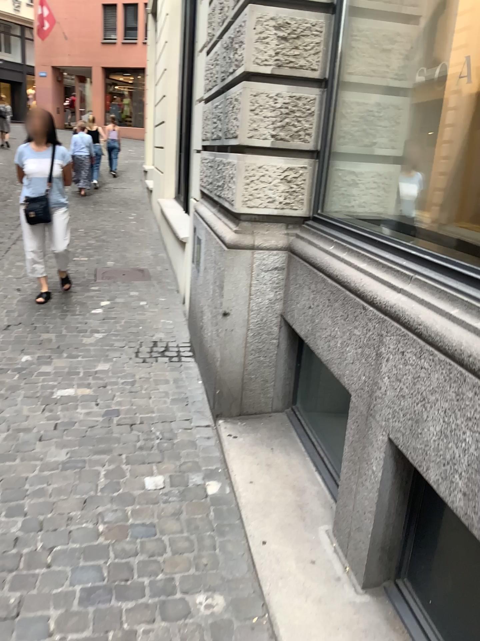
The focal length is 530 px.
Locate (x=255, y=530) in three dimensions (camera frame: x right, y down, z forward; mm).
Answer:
(62, 841, 2064)

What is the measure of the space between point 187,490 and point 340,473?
76 cm

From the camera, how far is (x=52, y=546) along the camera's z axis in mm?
1944

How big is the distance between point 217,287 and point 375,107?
4.09ft

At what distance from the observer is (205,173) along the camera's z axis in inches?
144

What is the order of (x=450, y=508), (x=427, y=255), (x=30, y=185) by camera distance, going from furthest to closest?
(x=30, y=185) → (x=427, y=255) → (x=450, y=508)

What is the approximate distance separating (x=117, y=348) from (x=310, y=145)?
85.1 inches

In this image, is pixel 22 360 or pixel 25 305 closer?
pixel 22 360

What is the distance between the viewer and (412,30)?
260 cm

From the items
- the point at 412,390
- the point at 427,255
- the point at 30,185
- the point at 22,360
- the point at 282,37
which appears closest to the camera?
the point at 412,390

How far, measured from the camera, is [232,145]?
260cm

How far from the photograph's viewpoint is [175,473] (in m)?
2.44

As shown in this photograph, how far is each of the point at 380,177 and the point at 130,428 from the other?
1.86 m

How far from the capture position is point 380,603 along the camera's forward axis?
1.73 metres

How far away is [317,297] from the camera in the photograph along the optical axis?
2252 millimetres

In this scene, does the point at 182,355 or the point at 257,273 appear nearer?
the point at 257,273

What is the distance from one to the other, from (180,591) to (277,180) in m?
1.83

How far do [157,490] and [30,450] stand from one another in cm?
71

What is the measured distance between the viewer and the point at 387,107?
268 cm

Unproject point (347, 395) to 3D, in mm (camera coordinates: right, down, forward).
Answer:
(486, 368, 2387)

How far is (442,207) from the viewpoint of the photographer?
12.9 feet

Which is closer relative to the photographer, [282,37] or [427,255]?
[427,255]

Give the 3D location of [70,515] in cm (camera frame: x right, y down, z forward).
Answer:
(-67, 80, 211)
